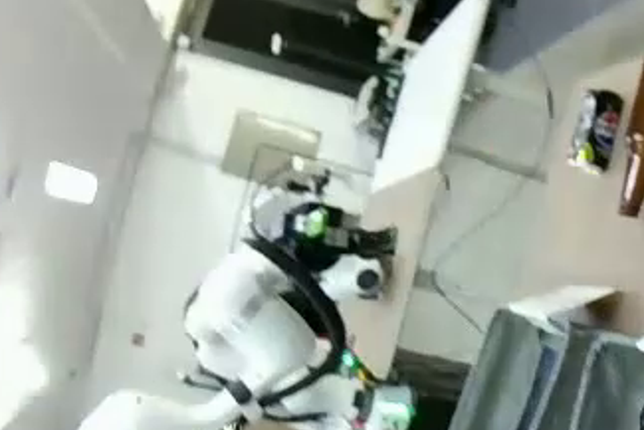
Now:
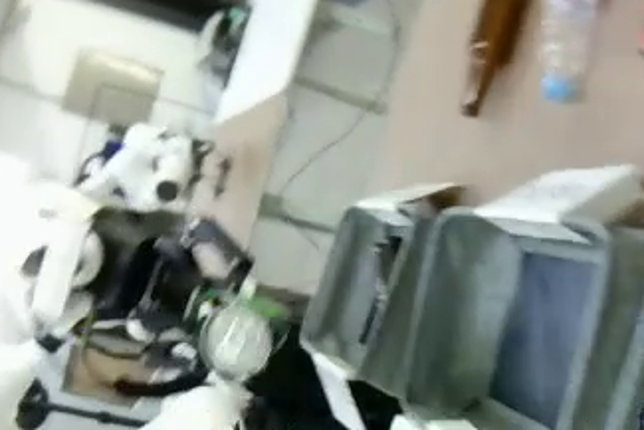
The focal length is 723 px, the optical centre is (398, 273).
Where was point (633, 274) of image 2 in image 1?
out of view
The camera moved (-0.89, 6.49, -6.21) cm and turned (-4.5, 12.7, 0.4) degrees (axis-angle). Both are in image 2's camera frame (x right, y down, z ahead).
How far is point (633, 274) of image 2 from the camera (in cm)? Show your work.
Same point in image 1: out of view, so can't triangulate
Estimated depth: about 47.9 cm
